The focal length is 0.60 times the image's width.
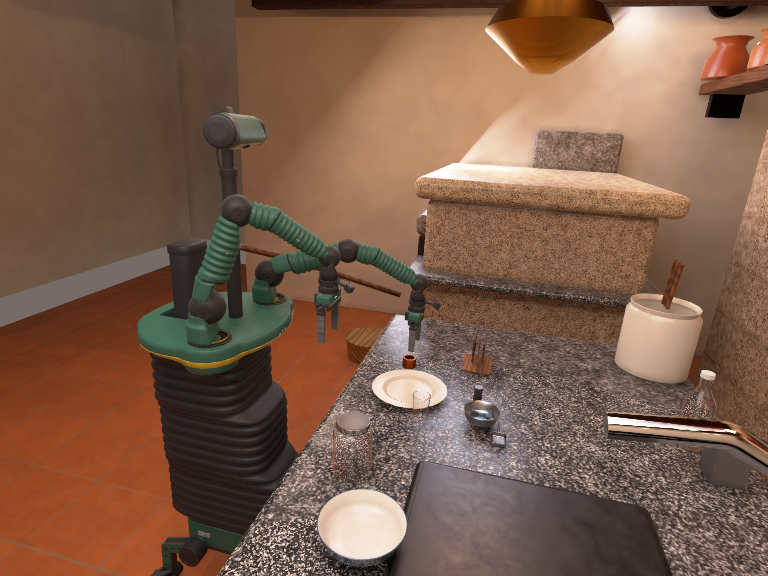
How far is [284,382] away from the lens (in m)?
3.54

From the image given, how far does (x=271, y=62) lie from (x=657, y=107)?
346.6 centimetres

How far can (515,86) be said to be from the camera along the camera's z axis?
4092 millimetres

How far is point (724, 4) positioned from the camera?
3.31 meters

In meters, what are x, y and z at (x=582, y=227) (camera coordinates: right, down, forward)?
(1.130, -0.345, 2.693)

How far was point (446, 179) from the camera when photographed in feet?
8.96

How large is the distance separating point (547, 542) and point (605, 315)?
1.98 m

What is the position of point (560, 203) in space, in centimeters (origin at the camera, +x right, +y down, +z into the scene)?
(96.8, -46.3, 259.4)

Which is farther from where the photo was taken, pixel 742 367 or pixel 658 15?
pixel 658 15

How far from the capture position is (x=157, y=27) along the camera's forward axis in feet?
21.32

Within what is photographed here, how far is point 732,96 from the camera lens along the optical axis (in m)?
3.62

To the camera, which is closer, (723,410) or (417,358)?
(417,358)

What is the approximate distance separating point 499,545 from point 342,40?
4.38 m

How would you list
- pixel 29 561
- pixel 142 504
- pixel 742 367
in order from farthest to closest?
pixel 742 367 > pixel 142 504 > pixel 29 561

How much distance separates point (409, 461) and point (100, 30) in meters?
6.54

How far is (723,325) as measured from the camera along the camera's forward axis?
2.80 m

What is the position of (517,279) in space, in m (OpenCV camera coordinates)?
(0.811, -0.052, 2.872)

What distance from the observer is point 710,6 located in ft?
11.70

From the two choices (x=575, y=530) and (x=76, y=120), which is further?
(x=76, y=120)

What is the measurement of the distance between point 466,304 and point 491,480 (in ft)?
5.77

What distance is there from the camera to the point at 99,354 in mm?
3818

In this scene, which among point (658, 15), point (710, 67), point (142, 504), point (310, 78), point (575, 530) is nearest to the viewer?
point (575, 530)

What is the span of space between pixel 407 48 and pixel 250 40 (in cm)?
154.9
